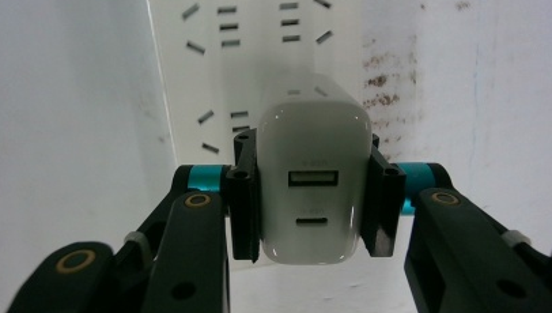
Compute the depth of the spot at pixel 428,37 in camera coordinates. A rough figure will do.
16 centimeters

Find the depth of the spot at pixel 471,283. A rough figure will do.
5 centimeters

From the spot at pixel 250,189, how far is the spot at pixel 321,68? A rough figure will do.
7 centimeters

Now find how far the spot at pixel 381,263 is from the spot at pixel 428,37. A rough figure will do.
14 centimeters

